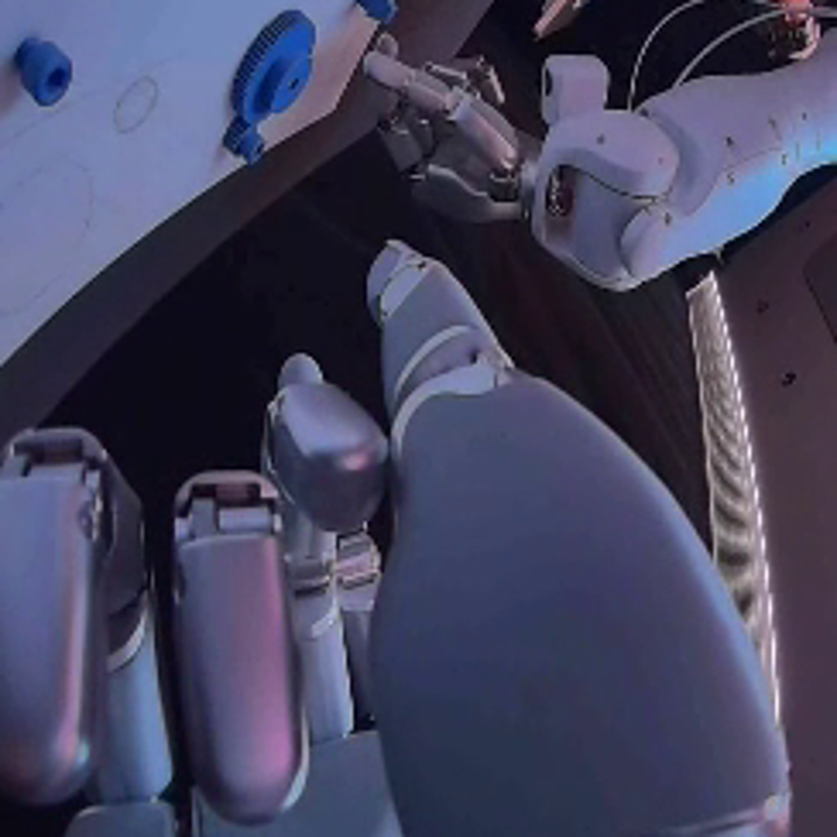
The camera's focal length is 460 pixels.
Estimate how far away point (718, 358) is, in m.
2.067
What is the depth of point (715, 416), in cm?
188.9
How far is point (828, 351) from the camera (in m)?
1.521
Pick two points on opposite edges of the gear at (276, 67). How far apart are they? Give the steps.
Physical size ~ 7.8 cm
Edge pixels: (224, 146), (308, 21)
Size in the image = sqrt((308 - 224)**2 + (146 - 21)**2) = 151 px
